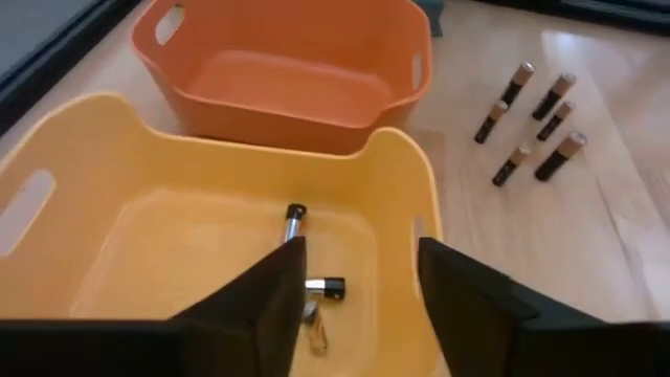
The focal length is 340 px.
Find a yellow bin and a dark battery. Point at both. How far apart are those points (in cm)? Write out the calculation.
Yellow bin: at (142, 216), depth ≈ 22.2 cm
Dark battery: at (573, 142), depth ≈ 25.6 cm
Offset across the image ≈ 31.3 cm
Depth offset = 25.6 - 22.2 = 3.4 cm
Distance = √(offset across the image² + depth offset²) = √(31.3² + 3.4²) = 31.5 cm
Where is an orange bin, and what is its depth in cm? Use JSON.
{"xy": [287, 73], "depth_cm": 33.0}
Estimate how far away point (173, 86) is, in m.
0.227
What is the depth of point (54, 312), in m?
0.174
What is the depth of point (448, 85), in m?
0.353
